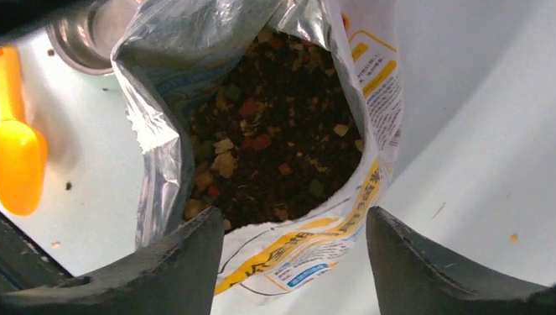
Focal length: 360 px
(1) Which one's further back, point x=434, y=124 or point x=235, y=130?
Solution: Point x=434, y=124.
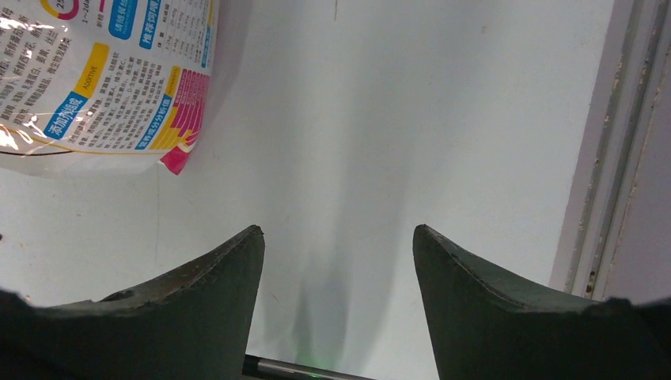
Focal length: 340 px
(2) Which one's further back, point x=115, y=267 or point x=346, y=88?
Solution: Point x=115, y=267.
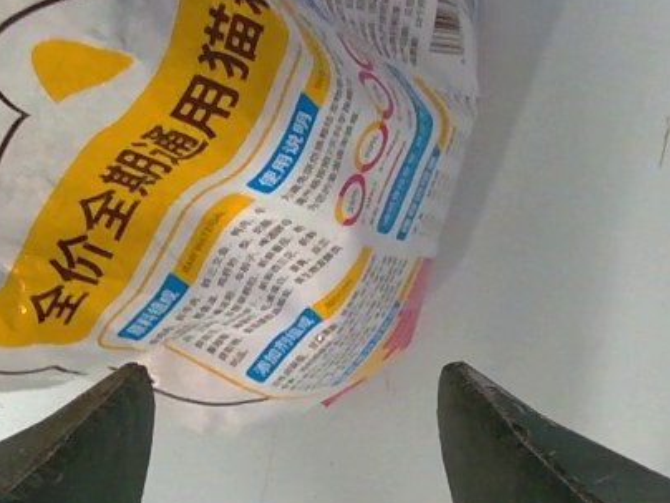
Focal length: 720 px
(3) Which one's further back, point x=19, y=301 or point x=529, y=103?
Solution: Point x=529, y=103.
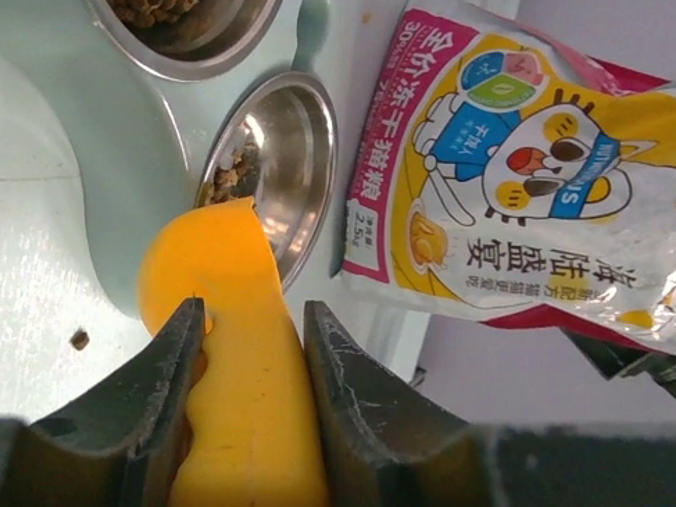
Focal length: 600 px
(4) Which one's further back, point x=71, y=421 or point x=443, y=95?
Solution: Point x=443, y=95.
